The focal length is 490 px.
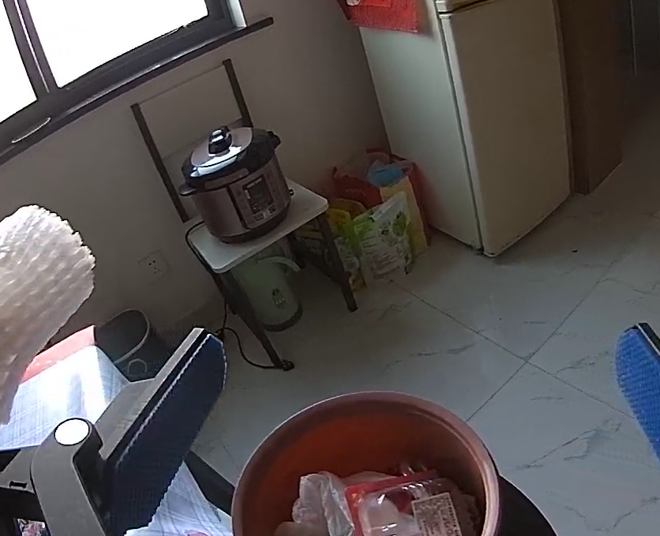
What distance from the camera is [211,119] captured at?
1.543 m

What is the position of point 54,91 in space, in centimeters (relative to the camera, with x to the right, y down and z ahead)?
(-92.8, -51.6, 133.0)

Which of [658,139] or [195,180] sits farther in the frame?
[658,139]

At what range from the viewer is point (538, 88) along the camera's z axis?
1388 millimetres

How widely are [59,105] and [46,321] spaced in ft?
4.772

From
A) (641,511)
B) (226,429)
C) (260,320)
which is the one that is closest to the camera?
(641,511)

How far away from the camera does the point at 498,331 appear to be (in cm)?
139.8

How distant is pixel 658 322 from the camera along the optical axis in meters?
1.180

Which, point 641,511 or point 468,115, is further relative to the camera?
point 468,115

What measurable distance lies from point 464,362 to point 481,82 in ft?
2.666

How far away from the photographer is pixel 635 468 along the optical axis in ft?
2.986

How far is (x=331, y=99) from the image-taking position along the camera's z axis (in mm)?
1727

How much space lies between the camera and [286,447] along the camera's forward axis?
51.1cm

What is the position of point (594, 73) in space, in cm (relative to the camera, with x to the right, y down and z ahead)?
(94.9, -69.0, 146.7)

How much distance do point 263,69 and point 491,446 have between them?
4.467 feet

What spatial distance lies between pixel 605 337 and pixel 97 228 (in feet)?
5.249

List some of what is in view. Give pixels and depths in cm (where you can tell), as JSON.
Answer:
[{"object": "fridge", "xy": [484, 37], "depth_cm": 119.8}, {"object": "rice cooker", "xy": [235, 187], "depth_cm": 126.1}, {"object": "basin", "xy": [294, 463], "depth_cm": 51.3}, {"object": "clear tray", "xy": [401, 534]}, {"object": "foam sleeve", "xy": [6, 297], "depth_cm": 21.1}]

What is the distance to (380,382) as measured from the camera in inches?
55.39
